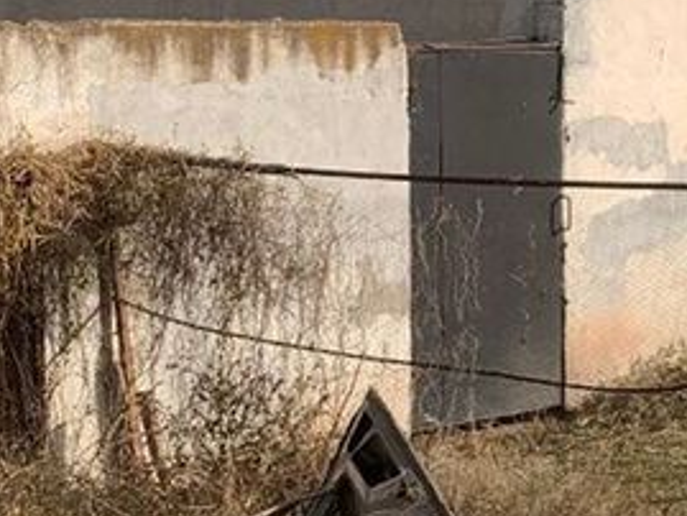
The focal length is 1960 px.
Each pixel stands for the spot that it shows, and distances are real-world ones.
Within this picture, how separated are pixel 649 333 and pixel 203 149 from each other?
3723 mm

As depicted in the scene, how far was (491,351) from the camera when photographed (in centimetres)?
1179

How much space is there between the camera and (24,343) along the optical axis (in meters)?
9.27

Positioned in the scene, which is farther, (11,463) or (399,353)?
(399,353)

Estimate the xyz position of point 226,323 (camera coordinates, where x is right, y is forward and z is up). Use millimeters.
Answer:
(-595, 9936, -328)

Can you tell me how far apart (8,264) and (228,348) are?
140cm

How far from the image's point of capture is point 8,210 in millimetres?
9025

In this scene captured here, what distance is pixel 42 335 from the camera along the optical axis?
9.27 metres

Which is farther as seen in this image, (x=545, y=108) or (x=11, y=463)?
(x=545, y=108)

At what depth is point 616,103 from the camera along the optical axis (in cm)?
1208

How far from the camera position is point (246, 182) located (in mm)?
9903

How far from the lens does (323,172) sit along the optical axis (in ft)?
31.2

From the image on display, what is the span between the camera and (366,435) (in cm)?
615

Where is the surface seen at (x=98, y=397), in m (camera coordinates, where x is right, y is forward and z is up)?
(-1.20, 9.52, -0.68)

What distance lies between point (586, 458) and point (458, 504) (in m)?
2.22

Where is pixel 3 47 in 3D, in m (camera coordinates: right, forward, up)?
(-1.59, 9.20, 0.99)

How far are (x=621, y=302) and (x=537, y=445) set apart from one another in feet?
4.99

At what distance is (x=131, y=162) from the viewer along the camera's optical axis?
9440 millimetres

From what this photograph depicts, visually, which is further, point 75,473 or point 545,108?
point 545,108

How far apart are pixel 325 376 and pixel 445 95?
81.0 inches

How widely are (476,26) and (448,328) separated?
1.84m
